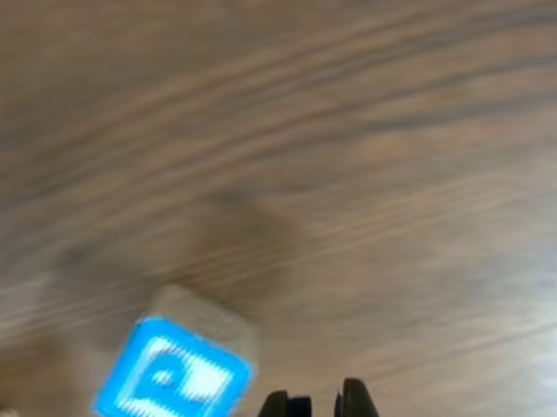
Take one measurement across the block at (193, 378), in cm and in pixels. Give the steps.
True size ≈ 3.1 cm
Edge pixels: (126, 343), (238, 402)
Apparent size = √((238 - 126)² + (402 - 343)²) = 127 px
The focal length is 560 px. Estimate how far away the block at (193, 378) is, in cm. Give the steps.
Distance from the camera = focal length · true size / apparent size = 560 · 3.1 / 127 = 13.7 cm
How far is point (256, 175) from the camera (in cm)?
16.3
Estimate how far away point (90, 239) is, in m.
0.163
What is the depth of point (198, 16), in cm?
15.5
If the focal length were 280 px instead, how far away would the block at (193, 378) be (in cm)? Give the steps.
Distance from the camera = focal length · true size / apparent size = 280 · 3.1 / 127 = 6.8 cm
